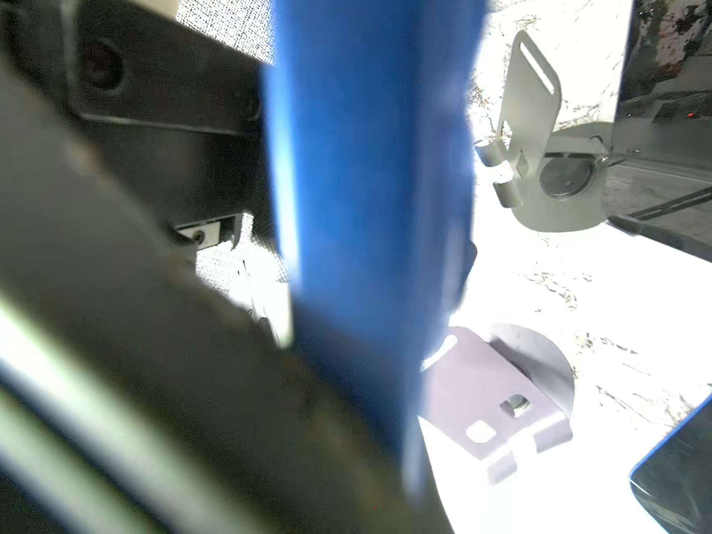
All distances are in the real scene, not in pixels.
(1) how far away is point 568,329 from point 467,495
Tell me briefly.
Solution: Roughly 18.7 cm.
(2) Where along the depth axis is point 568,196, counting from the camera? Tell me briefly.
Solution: Approximately 22.3 cm.
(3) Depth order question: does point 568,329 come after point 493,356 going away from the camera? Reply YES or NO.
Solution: YES
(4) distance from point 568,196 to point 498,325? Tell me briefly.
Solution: Just about 10.6 cm.
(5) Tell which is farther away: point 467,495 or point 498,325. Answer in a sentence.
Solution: It would be point 498,325.
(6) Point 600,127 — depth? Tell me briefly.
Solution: About 21.8 cm.
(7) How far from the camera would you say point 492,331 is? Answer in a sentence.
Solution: Point 492,331 sits about 24.3 cm away.
